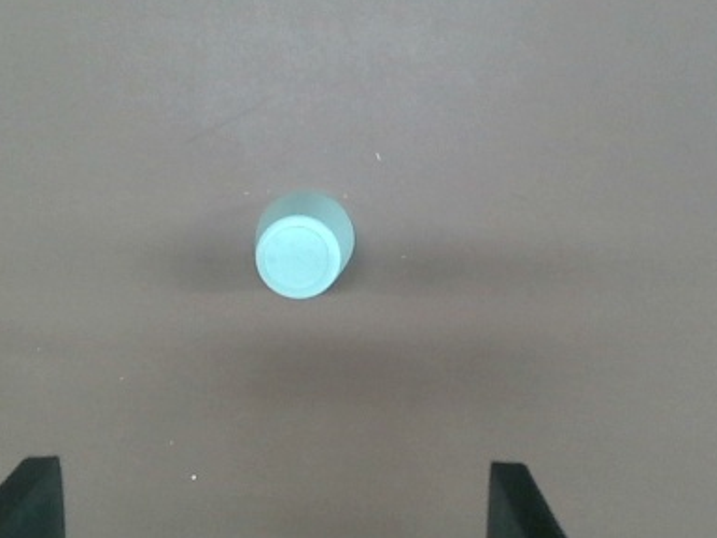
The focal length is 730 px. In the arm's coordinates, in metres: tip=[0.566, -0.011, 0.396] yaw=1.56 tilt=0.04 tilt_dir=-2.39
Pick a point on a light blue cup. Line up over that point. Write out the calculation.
Light blue cup: at (303, 230)
Going straight down, the gripper lands at: (322, 263)
Gap right in the picture: about -0.011 m
Gap up in the picture: about 0.023 m
Picture right, in the arm's axes = (cos(yaw), sin(yaw)) = (cos(1.56), sin(1.56)) = (0.011, 1.000)
Picture up, in the arm's axes = (-sin(yaw), cos(yaw)) = (-1.000, 0.011)
Move = gap right * picture right + gap up * picture up = -0.011 * (0.011, 1.000) + 0.023 * (-1.000, 0.011) = (-0.023, -0.011) m
Target = tip + move = (0.566, -0.011) + (-0.023, -0.011) = (0.543, -0.022) m
Distance to move = sqrt((-0.023)^2 + (-0.011)^2) = 0.025 m
Lined up before the move (within 0.02 m)? 0.025 >= 0.02, so no
